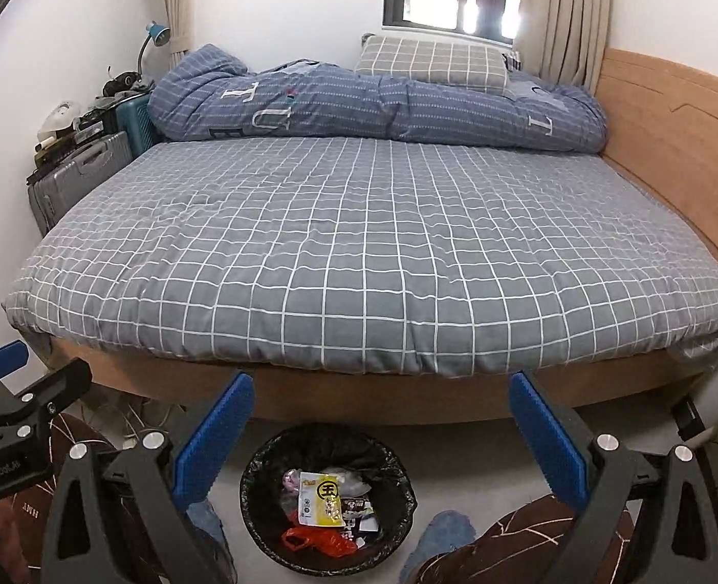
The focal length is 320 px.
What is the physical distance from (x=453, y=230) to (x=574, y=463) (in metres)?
0.503

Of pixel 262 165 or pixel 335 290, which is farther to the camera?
pixel 262 165

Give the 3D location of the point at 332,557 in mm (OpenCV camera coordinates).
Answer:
(-65, 514, 453)

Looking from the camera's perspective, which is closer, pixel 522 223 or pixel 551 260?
pixel 551 260

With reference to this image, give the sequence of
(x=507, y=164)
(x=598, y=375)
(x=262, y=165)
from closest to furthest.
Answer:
(x=598, y=375), (x=262, y=165), (x=507, y=164)

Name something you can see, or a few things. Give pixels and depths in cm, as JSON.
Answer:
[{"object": "yellow packet", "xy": [321, 505], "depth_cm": 49.4}]

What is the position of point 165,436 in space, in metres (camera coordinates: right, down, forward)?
(-0.055, 0.040, 0.069)

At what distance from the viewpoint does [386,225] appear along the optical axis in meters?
0.524

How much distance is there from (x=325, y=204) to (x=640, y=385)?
813mm

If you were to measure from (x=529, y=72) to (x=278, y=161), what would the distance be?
4.100ft

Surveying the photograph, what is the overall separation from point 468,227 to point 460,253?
3.51 inches

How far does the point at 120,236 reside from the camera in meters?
0.499

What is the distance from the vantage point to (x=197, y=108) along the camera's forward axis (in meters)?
0.978

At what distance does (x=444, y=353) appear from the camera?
37.3 centimetres

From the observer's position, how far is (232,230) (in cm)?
51.1

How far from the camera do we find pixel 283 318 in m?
0.376

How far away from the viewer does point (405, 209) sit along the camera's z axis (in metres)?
0.571

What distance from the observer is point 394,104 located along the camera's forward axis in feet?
2.953
